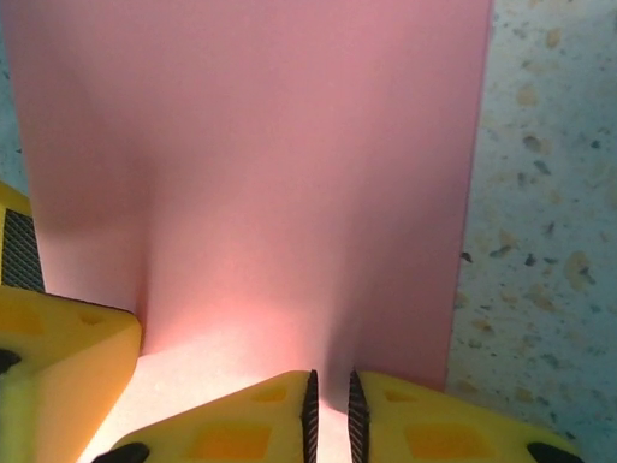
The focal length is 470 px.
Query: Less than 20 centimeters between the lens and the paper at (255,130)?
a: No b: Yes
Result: b
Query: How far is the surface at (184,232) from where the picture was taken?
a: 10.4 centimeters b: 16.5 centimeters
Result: a
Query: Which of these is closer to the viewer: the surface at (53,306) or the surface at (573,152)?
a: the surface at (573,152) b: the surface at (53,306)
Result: a
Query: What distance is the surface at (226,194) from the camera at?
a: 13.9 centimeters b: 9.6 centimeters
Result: b
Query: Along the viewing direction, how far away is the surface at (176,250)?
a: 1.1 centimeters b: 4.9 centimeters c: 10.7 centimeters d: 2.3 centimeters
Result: c
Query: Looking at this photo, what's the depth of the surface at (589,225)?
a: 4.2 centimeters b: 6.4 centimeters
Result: b
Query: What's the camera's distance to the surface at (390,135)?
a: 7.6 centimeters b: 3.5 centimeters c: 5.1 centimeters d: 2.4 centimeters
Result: a
